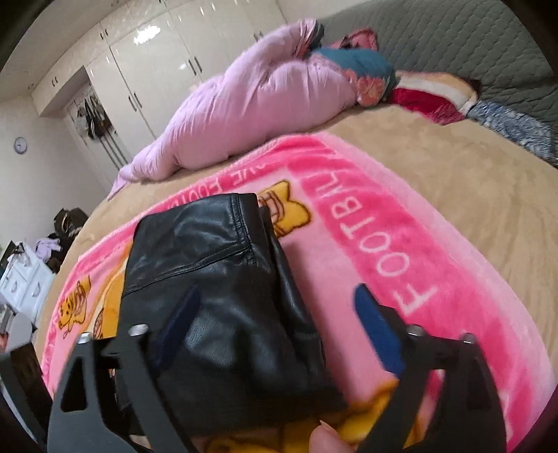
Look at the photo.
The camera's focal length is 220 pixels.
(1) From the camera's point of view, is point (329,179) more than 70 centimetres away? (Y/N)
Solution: N
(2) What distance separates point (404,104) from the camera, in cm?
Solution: 57.2 centimetres
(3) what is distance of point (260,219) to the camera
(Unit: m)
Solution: 0.248 metres
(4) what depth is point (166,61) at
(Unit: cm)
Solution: 159.0 centimetres
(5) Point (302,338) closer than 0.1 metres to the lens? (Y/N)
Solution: N
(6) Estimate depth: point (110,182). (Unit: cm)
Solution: 263.1 centimetres
